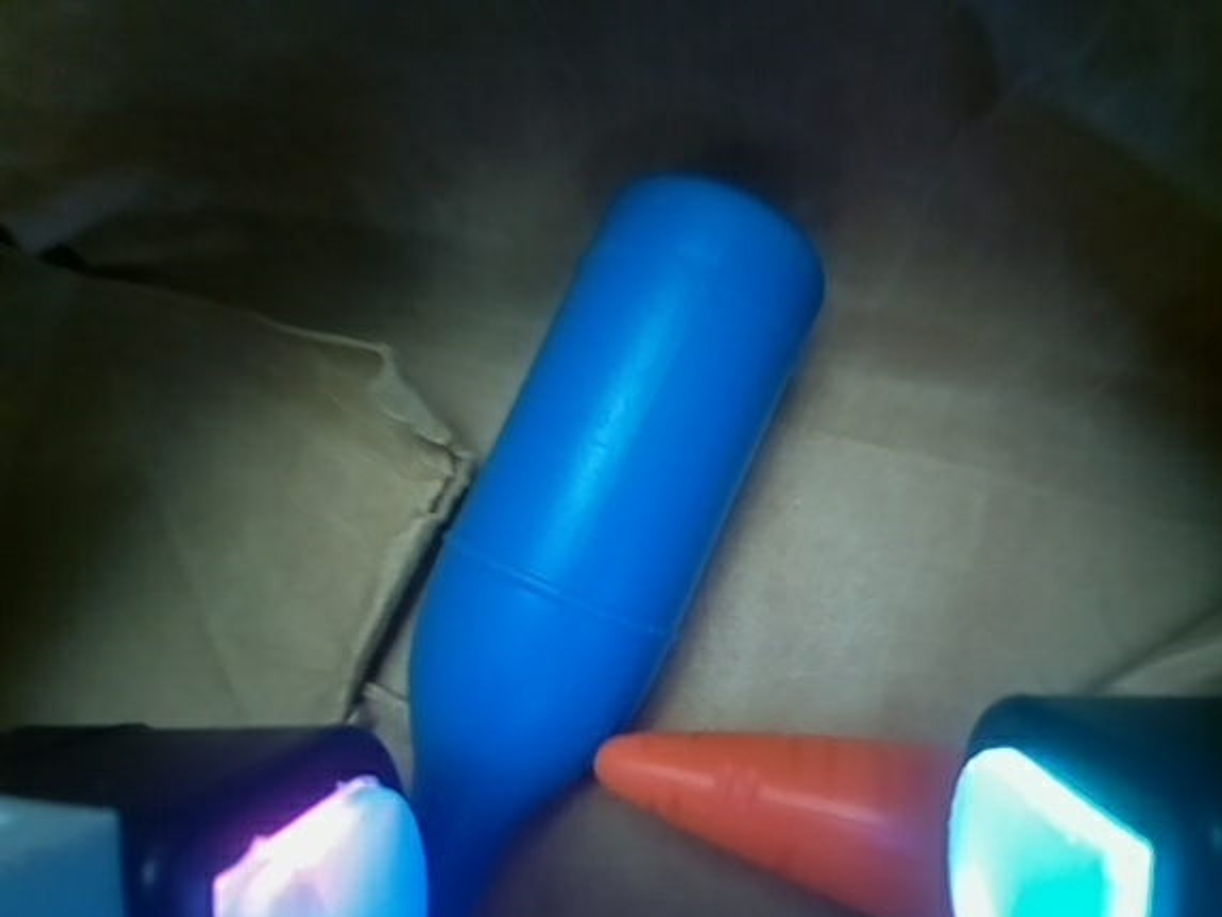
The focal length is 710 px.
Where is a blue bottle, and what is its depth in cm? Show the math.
Pixel: (582, 539)
Opposite edges: (448, 532), (669, 640)
Span in pixels = √((669 − 448)² + (640 − 532)²) = 246 px
Real span ≈ 3.1 cm
Depth = focal length × real span ÷ span in pixels = 710 × 3.1 ÷ 246 = 8.9 cm
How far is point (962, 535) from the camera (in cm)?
11.1
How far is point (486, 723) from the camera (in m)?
0.084
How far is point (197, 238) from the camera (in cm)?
12.2
